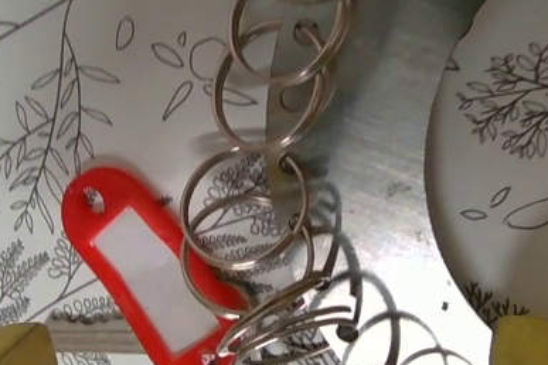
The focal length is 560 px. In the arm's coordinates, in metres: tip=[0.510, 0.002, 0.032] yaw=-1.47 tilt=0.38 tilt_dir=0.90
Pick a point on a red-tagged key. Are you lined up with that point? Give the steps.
Red-tagged key: at (128, 239)
Where the gripper would land: (291, 307)
Offset right in the image ≈ -0.034 m
Offset up in the image ≈ 0.010 m
Image right, in the arm's axes = (cos(yaw), sin(yaw)) = (cos(-1.47), sin(-1.47)) = (0.101, -0.995)
Image up, in the arm's axes = (-sin(yaw), cos(yaw)) = (0.995, 0.101)
Move = offset right × image right + offset up × image up = -0.034 × (0.101, -0.995) + 0.010 × (0.995, 0.101) = (0.007, 0.035) m
Goal = tip + move = (0.510, 0.002) + (0.007, 0.035) = (0.517, 0.037) m
Length of the move = √(0.007² + 0.035²) = 0.036 m
Lined up (within 0.02 m)? 0.036 ≥ 0.02, so no
